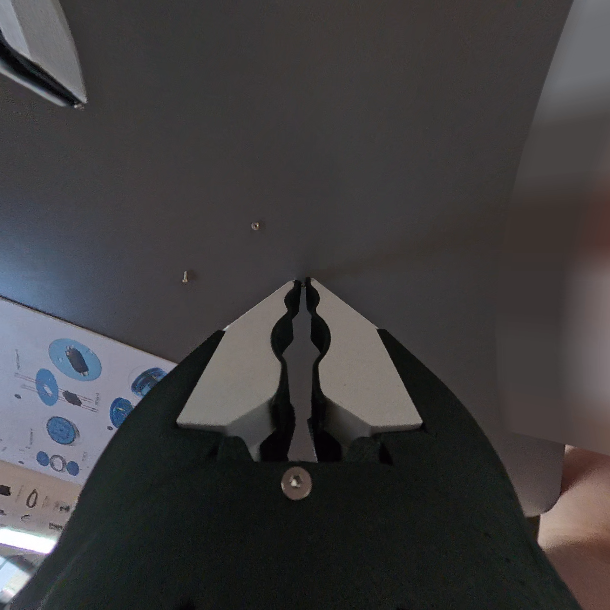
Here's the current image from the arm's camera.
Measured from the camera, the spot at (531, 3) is 10.0 centimeters away.
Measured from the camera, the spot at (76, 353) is 19.4 centimeters away.
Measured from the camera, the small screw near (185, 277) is 16.1 centimeters away.
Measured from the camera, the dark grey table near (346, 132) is 12.3 centimeters away.
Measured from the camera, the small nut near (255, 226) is 14.4 centimeters away.
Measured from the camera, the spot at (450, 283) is 15.1 centimeters away.
